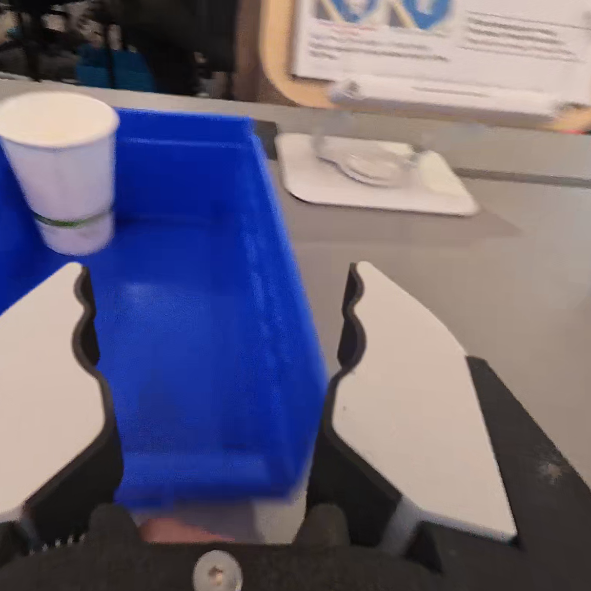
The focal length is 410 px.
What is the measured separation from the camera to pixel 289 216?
0.452m

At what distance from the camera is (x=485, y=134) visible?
709 mm

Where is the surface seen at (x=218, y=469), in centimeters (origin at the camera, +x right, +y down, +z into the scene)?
(-4.0, 8.4, 19.8)

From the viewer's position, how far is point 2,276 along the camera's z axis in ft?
0.926

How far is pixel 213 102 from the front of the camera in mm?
624

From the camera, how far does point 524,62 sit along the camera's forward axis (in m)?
0.410

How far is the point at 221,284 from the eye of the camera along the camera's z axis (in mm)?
353

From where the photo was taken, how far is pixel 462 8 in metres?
0.383

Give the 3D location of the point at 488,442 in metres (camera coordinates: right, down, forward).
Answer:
(0.031, 0.025, 0.077)

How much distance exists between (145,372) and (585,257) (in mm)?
475

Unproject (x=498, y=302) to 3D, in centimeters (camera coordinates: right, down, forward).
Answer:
(17.8, 0.6, 42.0)

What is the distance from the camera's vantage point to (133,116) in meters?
0.336

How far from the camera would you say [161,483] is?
0.614ft

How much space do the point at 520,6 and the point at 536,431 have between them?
44.2 cm
